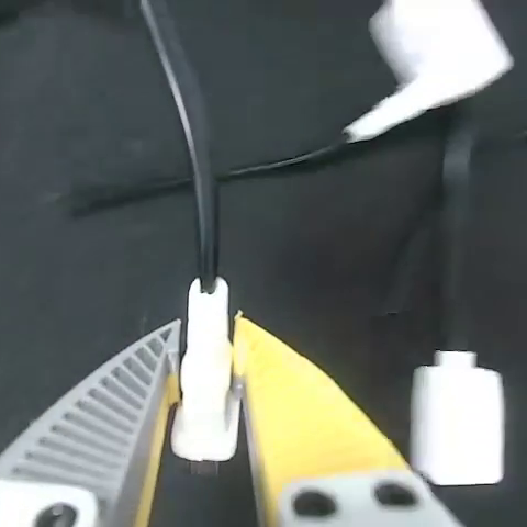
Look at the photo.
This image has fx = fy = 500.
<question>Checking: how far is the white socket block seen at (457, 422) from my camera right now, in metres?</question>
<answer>0.213m</answer>
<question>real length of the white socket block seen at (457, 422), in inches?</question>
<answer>2.2in</answer>
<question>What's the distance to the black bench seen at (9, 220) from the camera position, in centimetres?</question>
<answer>20.5cm</answer>
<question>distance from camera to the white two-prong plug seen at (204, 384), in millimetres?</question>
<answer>119mm</answer>
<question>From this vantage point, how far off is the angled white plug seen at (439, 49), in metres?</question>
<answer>0.205m</answer>
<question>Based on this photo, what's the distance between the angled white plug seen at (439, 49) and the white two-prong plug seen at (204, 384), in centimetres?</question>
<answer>17.2cm</answer>
